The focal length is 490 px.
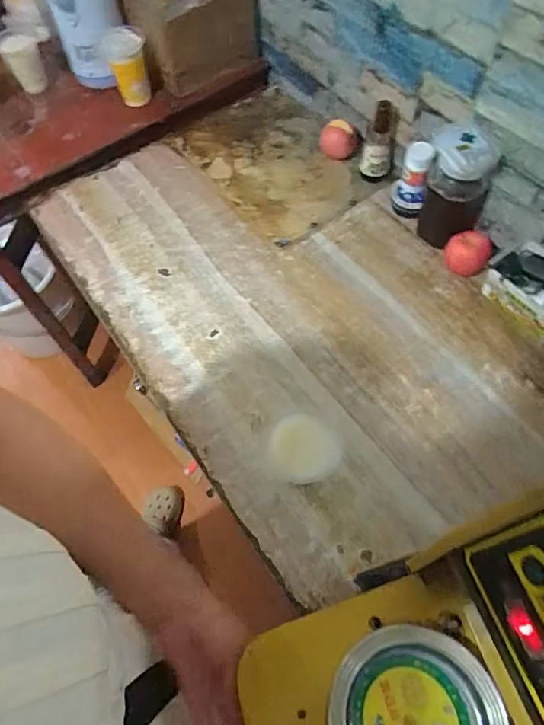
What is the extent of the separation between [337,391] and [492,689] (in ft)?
1.32

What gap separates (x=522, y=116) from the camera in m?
0.63

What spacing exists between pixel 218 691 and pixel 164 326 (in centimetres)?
49.4

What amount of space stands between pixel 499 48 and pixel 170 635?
747 mm

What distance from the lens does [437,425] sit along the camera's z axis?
0.67 m

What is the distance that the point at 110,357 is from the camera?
1.49m

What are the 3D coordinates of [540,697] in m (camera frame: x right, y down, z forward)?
(0.146, 0.182, 0.267)

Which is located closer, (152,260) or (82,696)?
(82,696)

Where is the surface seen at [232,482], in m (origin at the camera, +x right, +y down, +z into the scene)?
(-0.051, 0.156, 0.636)

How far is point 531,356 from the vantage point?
27.47 inches

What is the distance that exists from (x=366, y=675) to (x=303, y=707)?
0.06 meters

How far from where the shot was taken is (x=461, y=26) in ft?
2.05

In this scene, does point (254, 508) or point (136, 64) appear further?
point (136, 64)

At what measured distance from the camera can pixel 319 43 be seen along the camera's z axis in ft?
2.79

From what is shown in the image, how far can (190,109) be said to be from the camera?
3.297 ft

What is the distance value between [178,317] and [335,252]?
28.1 centimetres

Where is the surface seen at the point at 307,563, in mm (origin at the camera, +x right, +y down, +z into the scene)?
(43, 242, 592)

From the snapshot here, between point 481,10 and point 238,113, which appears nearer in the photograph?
point 481,10

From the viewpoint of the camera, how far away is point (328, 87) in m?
0.90

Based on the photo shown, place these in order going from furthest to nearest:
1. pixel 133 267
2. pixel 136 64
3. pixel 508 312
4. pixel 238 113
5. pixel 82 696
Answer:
pixel 238 113 > pixel 136 64 > pixel 133 267 > pixel 508 312 > pixel 82 696

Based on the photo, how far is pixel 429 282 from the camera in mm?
773

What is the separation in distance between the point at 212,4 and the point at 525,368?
2.854ft

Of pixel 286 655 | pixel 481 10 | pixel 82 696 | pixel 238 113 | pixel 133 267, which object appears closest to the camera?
pixel 82 696
